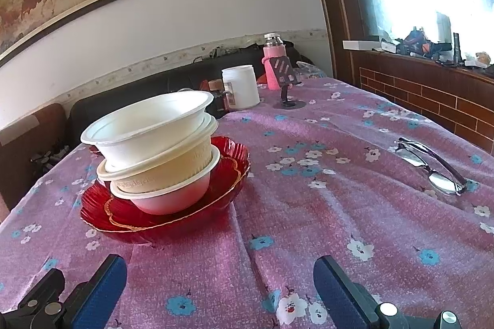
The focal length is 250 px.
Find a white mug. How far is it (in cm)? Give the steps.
Pixel: (240, 86)
Edge pixels: (224, 91), (257, 84)
Apparent size = √((257 - 224)² + (91 - 84)²) = 34 px
True size ≈ 8.6 cm
Depth = focal length × true size / apparent size = 250 × 8.6 / 34 = 63.2 cm
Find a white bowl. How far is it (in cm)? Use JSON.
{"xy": [151, 127], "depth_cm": 19.8}
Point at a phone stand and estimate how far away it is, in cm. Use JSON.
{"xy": [286, 87], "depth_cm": 55.3}
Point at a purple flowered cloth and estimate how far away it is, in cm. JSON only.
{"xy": [303, 191], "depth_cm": 26.8}
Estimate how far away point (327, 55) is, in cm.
172.7
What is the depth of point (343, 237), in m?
0.193
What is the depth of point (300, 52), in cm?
171.9
